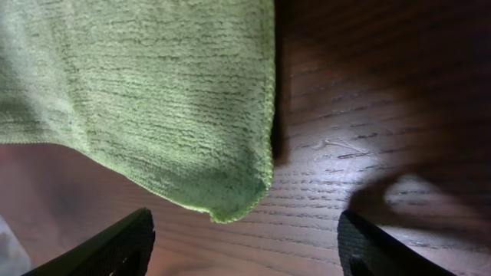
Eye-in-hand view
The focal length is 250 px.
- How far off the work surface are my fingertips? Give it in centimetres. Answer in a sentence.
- The drop is 2.5 cm.
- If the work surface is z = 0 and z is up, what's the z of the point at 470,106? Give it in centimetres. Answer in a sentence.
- Its height is 0.0 cm.
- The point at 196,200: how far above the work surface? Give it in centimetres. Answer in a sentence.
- It's 1.5 cm up.
